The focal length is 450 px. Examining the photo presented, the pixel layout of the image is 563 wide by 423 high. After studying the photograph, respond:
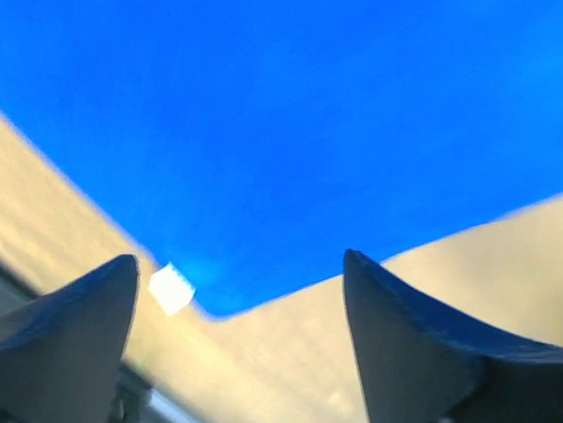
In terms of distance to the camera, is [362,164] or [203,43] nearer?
[203,43]

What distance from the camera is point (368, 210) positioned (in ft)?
0.741

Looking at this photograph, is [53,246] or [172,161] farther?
[53,246]

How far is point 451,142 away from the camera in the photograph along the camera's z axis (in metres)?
0.199

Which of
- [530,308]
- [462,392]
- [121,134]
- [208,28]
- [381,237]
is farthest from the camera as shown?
[530,308]

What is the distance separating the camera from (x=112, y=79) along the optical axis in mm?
188

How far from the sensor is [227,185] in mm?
221

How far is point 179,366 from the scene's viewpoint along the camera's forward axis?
0.333 meters

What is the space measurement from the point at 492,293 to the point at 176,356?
21.6 centimetres

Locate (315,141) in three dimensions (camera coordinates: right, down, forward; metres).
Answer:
(0.015, -0.032, 0.202)

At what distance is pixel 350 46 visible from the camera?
0.174 meters

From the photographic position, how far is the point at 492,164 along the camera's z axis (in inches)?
8.06

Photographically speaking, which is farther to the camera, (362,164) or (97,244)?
(97,244)

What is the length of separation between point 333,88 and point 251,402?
27.2 cm

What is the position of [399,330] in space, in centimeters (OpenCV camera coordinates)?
(2.5, 2.5, 9.5)

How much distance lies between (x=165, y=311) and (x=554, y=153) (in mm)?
235

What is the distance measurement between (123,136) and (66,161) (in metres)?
0.037

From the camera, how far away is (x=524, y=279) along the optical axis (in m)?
0.251

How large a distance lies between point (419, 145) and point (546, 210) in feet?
0.247

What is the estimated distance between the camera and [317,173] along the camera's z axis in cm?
21.4

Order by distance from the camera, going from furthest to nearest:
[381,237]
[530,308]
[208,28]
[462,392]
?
[530,308], [381,237], [208,28], [462,392]

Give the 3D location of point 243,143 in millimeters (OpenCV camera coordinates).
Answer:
(-18, -32, 205)

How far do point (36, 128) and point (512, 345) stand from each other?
0.214 m
